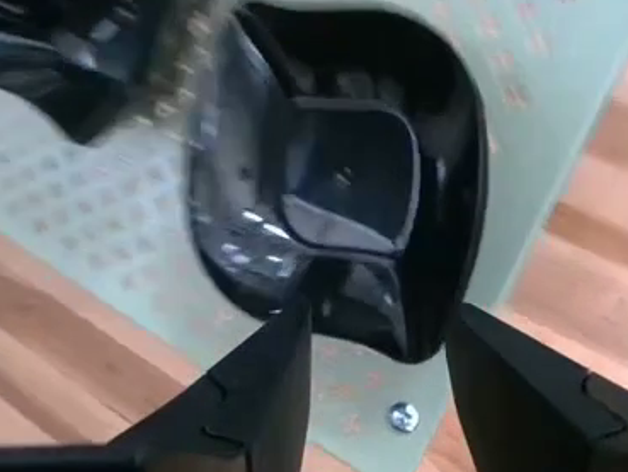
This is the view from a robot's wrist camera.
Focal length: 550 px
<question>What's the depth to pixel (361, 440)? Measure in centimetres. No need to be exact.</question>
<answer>17</answer>
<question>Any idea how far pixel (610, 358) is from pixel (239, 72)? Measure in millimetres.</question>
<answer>222</answer>
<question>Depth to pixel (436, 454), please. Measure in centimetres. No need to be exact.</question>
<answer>29</answer>
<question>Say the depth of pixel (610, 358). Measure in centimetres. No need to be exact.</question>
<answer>26</answer>
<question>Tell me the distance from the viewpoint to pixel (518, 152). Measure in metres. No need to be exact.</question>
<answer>0.16</answer>
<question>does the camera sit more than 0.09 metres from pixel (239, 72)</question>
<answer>yes</answer>
